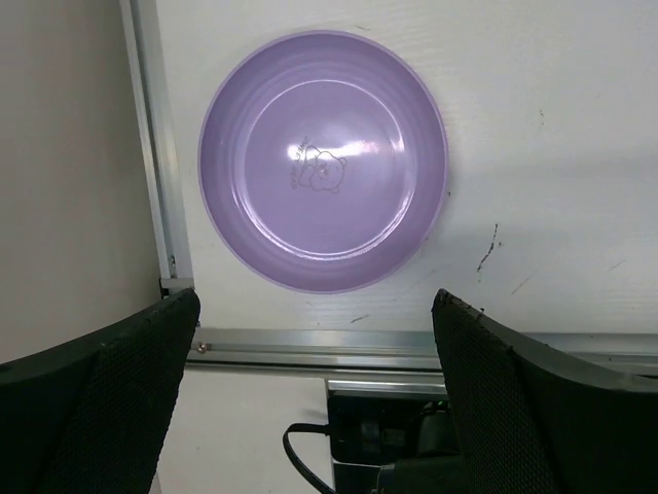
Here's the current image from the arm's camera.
**Question:** Check which of the purple plate at pixel (324, 161) and the surface at (515, 464) is farther from the camera.
**Answer:** the purple plate at pixel (324, 161)

**Question:** Depth-wise, how much farther is the surface at (205, 101) than the surface at (597, 27)? (Unit: centimeters)
**Answer:** approx. 7.2 centimeters

**Question:** distance from the purple plate at pixel (324, 161) to the surface at (597, 27)? (Unit: centimeters)
**Answer:** approx. 21.0 centimeters

